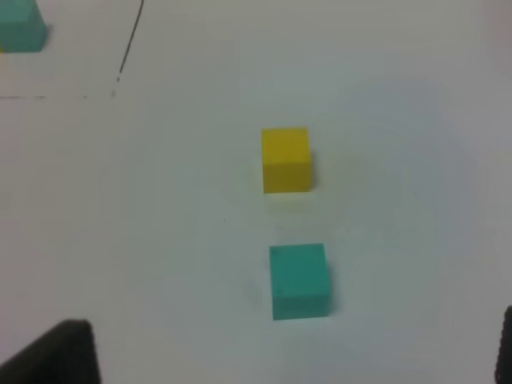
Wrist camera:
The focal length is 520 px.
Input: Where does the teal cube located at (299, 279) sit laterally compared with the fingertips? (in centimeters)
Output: right: 1.9
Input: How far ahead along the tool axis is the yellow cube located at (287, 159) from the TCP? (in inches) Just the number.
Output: 11.7
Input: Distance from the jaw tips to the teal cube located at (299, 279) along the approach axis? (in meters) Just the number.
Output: 0.204
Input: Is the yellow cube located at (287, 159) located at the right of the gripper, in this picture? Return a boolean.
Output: true
